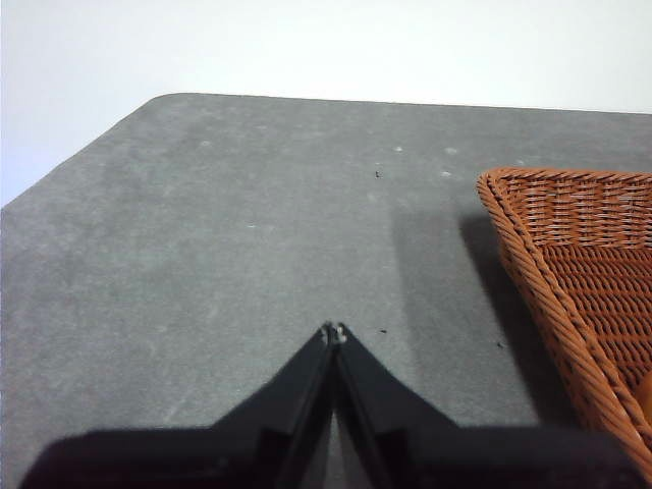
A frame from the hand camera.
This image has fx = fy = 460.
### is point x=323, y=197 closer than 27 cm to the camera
no

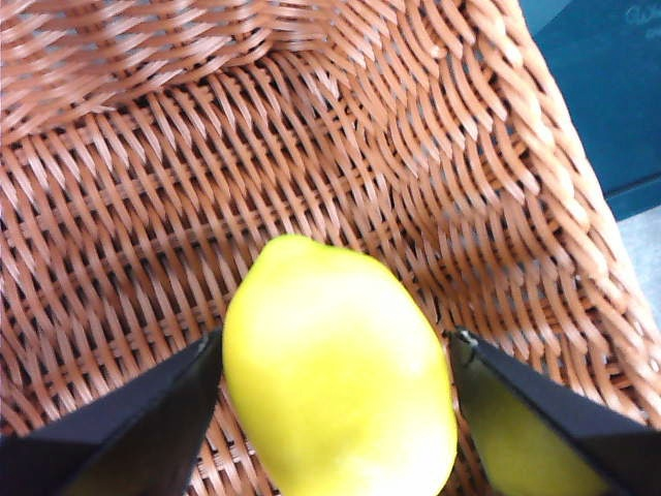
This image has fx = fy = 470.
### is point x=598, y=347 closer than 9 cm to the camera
no

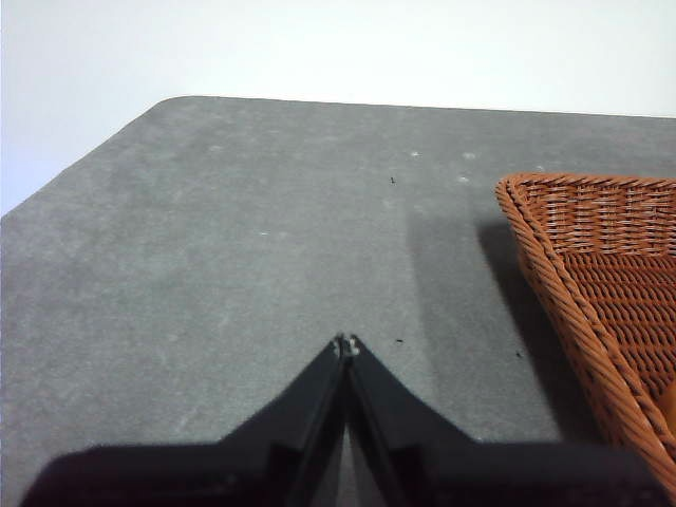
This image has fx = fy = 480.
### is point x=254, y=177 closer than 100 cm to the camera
yes

